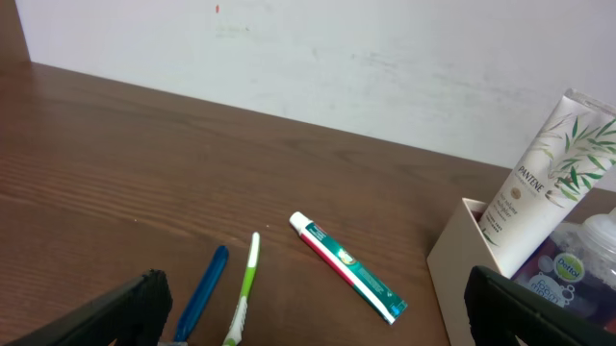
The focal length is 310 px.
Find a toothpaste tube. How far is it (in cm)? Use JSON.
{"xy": [386, 302], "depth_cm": 28.5}
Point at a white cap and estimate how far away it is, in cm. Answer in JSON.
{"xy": [300, 221], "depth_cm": 34.0}
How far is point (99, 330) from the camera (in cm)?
6.5
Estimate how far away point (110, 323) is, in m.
0.068
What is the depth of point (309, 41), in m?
0.534
